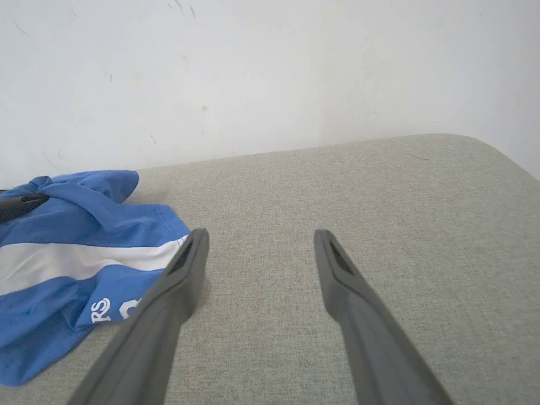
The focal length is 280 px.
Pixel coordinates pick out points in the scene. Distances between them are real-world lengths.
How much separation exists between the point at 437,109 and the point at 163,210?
1.704 feet

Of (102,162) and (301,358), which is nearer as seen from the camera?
(301,358)

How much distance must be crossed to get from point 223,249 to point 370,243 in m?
0.139

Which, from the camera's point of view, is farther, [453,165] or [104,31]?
[104,31]

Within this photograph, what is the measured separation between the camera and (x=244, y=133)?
1.834 ft

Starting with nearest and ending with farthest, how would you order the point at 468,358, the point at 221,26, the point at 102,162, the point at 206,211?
the point at 468,358 < the point at 206,211 < the point at 221,26 < the point at 102,162

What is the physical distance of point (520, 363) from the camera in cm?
17.1

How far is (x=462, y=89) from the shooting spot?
1.643ft

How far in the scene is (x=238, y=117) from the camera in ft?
1.767

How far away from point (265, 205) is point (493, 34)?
477 mm

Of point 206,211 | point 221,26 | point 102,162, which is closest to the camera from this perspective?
point 206,211

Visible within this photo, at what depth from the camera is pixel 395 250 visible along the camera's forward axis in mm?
250

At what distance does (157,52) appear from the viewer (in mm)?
463

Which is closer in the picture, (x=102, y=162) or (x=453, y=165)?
(x=453, y=165)

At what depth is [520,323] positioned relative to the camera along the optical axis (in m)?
0.191

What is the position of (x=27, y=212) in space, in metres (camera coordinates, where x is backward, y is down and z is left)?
(-0.238, 0.009, 0.218)

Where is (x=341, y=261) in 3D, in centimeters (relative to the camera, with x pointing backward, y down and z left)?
(-9.3, 2.0, -2.4)

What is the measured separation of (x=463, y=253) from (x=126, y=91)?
0.566 meters

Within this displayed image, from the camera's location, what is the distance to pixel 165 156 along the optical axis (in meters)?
0.595

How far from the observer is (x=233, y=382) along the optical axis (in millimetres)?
182

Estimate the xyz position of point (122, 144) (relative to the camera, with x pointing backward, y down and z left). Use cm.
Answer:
(-57.8, -12.2, 31.4)

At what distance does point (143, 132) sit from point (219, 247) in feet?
1.312

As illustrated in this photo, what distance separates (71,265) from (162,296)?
0.698 ft
